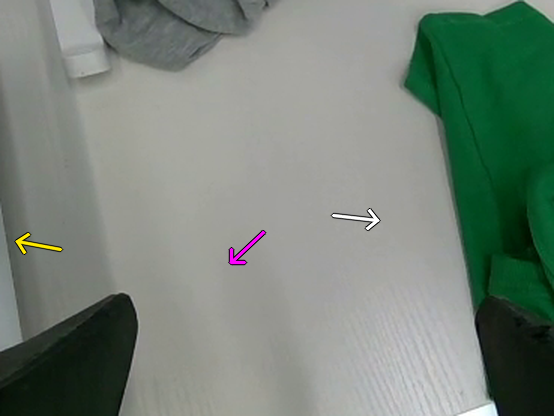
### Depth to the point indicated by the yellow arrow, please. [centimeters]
39.9 centimetres

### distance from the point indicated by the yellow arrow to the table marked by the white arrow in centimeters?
24.1 centimetres

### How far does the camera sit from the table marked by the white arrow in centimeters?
39.3 centimetres

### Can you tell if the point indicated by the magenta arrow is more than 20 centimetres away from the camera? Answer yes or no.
Yes

